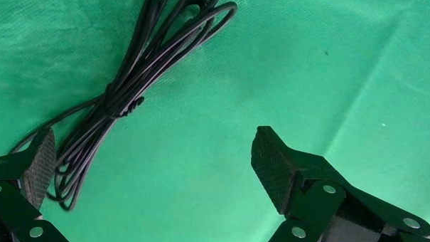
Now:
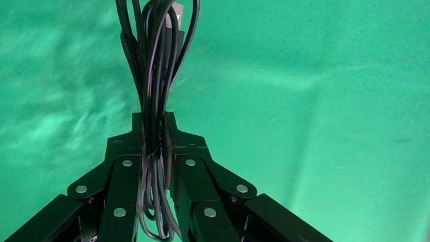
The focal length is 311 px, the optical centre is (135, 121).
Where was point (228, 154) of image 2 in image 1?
[262, 97]
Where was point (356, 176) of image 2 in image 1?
[398, 137]
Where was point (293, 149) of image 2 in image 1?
[339, 99]
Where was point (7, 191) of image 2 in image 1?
out of view
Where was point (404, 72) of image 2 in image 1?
out of view
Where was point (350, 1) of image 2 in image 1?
out of view
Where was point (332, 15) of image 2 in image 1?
out of view
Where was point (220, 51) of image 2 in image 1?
out of view
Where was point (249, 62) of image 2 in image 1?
out of view
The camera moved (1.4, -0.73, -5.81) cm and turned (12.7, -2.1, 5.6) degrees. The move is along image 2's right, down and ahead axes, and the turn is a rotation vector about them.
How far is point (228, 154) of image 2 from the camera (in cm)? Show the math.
In image 1: (262, 97)
Lens distortion: small
With the camera's turn undone = (262, 97) rotated by (-12.7, 2.1, -5.6) degrees = (276, 153)
Shift in x = 276 − 228 = 48 px
Pixels from centre = 276 − 135 = 141 px
Depth = (focal length × move right − pixels from centre × move ahead) ÷ shift = (311 × 1.4 − 141 × (-5.81)) ÷ 48 = (435.4 − (-819.21)) ÷ 48 = 1254.61 ÷ 48 = 26.1 cm
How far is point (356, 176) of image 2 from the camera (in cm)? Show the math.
In image 1: (398, 137)
Lens distortion: small
With the camera's turn undone = (398, 137) rotated by (-12.7, 2.1, -5.6) degrees = (430, 181)
Shift in x = 430 − 356 = 74 px
Pixels from centre = 430 − 135 = 295 px
Depth = (focal length × move right − pixels from centre × move ahead) ÷ shift = (311 × 1.4 − 295 × (-5.81)) ÷ 74 = (435.4 − (-1713.95)) ÷ 74 = 2149.35 ÷ 74 = 29.0 cm
